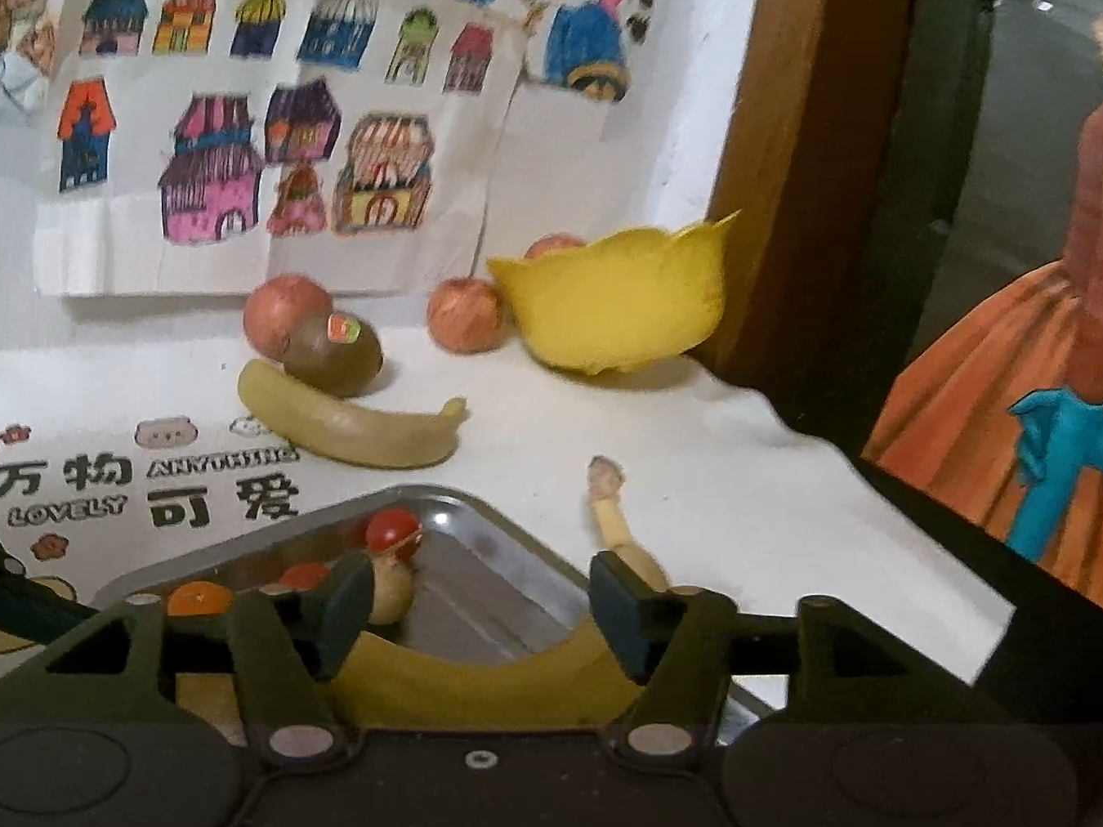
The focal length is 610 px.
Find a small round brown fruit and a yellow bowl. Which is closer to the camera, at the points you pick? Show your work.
Small round brown fruit: at (336, 354), depth ≈ 37.6 cm
Yellow bowl: at (622, 302), depth ≈ 41.6 cm
Comparison: 37.6 < 41.6
Closer: small round brown fruit
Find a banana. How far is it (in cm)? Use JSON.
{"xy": [345, 431], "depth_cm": 32.8}
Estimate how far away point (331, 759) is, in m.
0.051
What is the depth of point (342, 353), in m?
0.378
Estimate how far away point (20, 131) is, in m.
0.294
